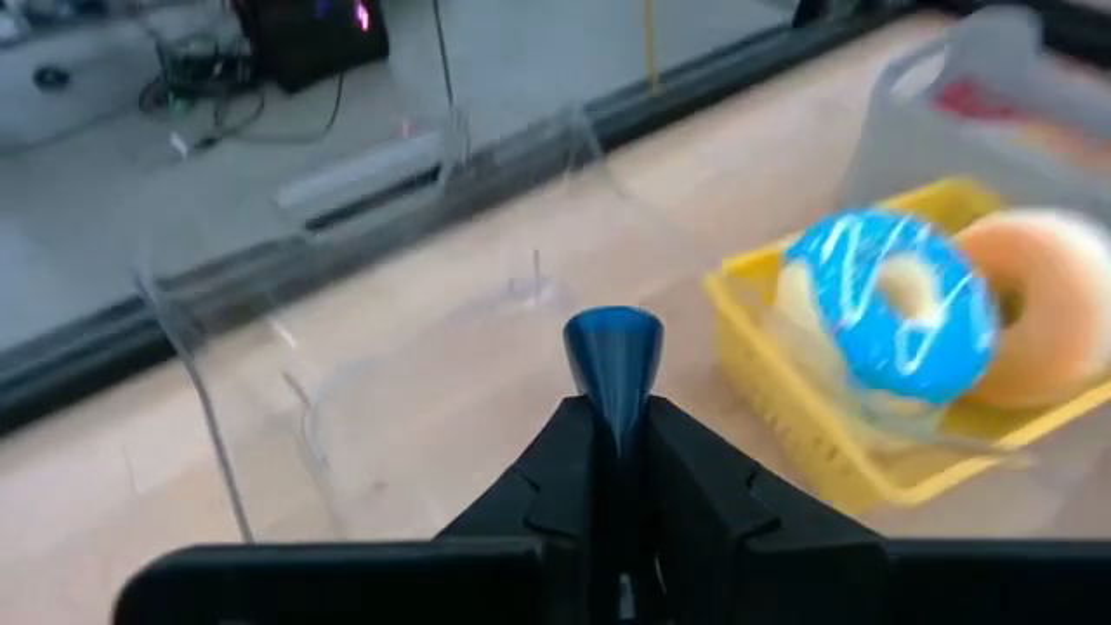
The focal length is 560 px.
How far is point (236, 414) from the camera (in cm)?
26.4
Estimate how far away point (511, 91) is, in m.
2.017
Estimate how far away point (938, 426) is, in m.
0.230
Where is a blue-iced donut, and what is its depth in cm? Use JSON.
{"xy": [900, 297], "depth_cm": 21.0}
